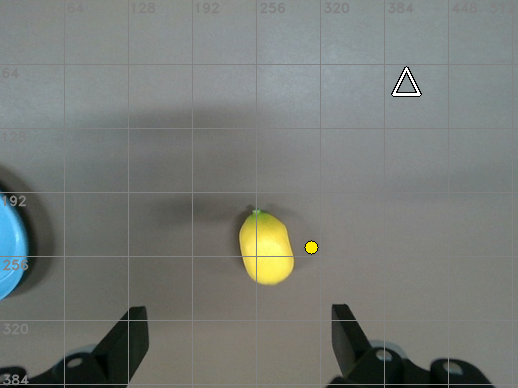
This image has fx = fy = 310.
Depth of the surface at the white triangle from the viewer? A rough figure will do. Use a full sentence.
Seen from the camera, the surface at the white triangle lies at a depth of 0.34 metres.
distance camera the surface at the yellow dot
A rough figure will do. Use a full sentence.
The camera is separated from the surface at the yellow dot by 0.40 metres.
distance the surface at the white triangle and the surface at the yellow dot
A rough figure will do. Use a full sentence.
The straight-line distance between the surface at the white triangle and the surface at the yellow dot is 0.22 metres.
